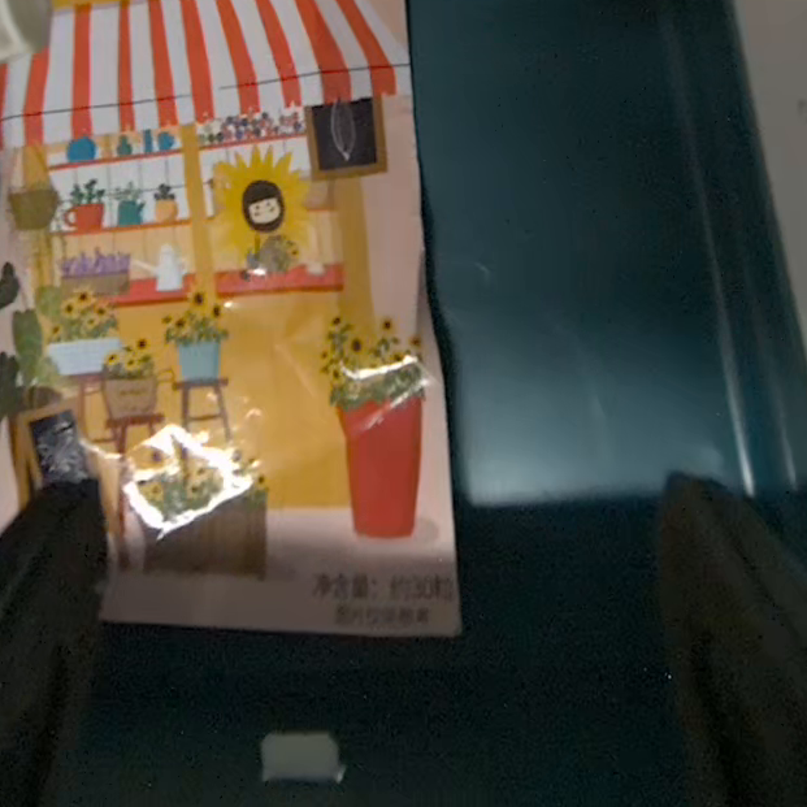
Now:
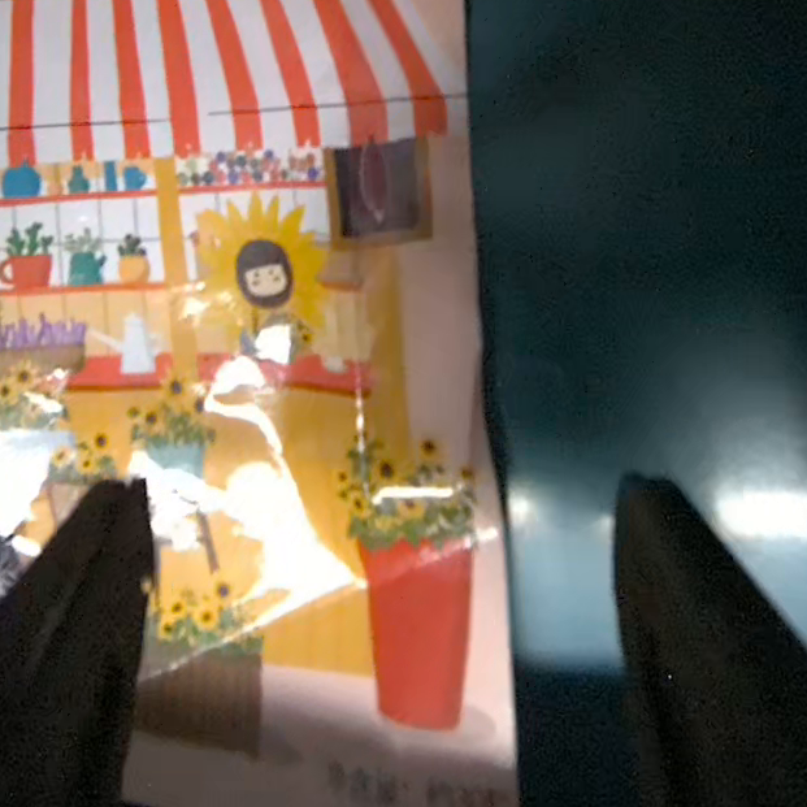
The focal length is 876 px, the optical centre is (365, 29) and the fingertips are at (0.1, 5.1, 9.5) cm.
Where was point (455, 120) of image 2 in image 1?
[401, 82]
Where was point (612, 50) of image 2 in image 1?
[514, 29]
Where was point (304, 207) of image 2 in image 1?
[291, 153]
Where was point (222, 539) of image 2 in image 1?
[235, 414]
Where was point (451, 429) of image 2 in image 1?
[403, 309]
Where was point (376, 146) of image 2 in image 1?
[343, 103]
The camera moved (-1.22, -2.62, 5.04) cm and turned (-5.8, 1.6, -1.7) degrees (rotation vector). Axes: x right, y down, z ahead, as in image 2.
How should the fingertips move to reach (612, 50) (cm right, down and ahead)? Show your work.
In image 1: (514, 29)
Lens distortion: small
With the camera's turn undone = (514, 29) rotated by (5.8, -1.6, 1.7) degrees = (491, -56)
Shift in x = 491 - 612 = -121 px
Pixels from centre = 491 - 365 = 126 px
Depth = (focal length · move right - pixels from centre · move ahead) / shift = (876 · (-1.22) - 126 · 5.04) / (-121) = (-1068.72 - 635.04) / (-121) = -1703.76 / (-121) = 14.1 cm
Right of the camera = (x - centre x) · depth / focal length = (612 - 365) · 14.1 / 876 = 4.0 cm
Down from the camera = (y - centre y) · depth / focal length = (50 - 29) · 14.1 / 876 = 0.3 cm
From the fingertips = (right, down, depth) - fingertips = (4.0, 0.3, 14.1) - (0.1, 5.1, 9.5) = (3.9, -4.8, 4.6) cm
Between the fingers? no
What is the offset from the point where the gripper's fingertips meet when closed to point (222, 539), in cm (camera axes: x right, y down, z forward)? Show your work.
In image 1: (235, 414)
Lens distortion: small
With the camera's turn undone = (235, 414) rotated by (5.8, -1.6, 1.7) degrees = (206, 310)
Shift in y = 310 - 539 = -229 px
Pixels from centre = 310 - 29 = 281 px
Depth = (focal length · move down - pixels from centre · move ahead) / shift = (876 · (-2.62) - 281 · 5.04) / (-229) = (-2295.12 - 1416.24) / (-229) = -3711.36 / (-229) = 16.2 cm
Right of the camera ≈ -2.6 cm
Down from the camera ≈ 8.8 cm
From the fingertips = (right, down, depth) - fingertips = (-2.6, 8.8, 16.2) - (0.1, 5.1, 9.5) = (-2.7, 3.7, 6.7) cm
Between the fingers? no
